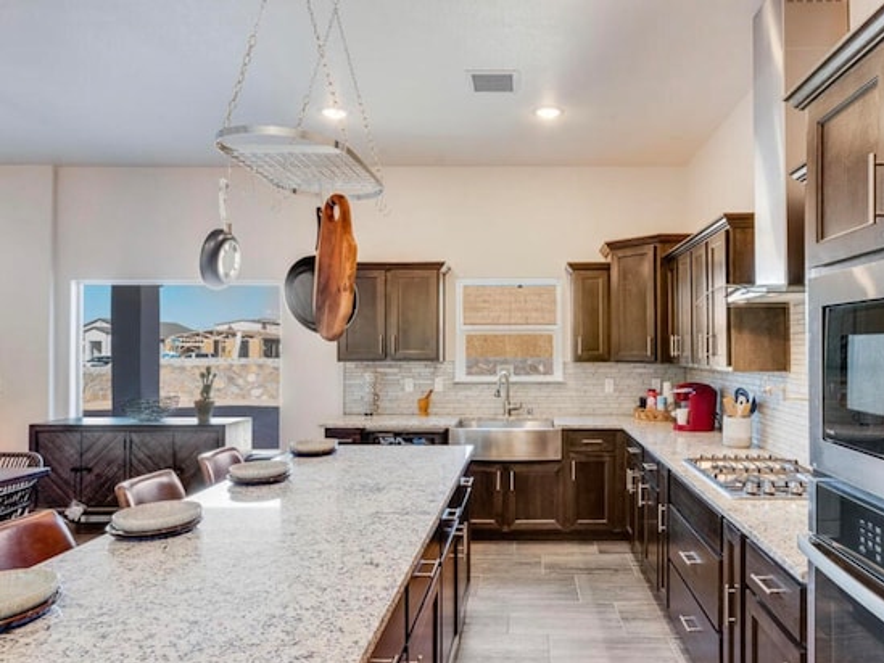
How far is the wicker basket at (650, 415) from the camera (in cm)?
469.5
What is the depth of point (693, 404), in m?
4.13
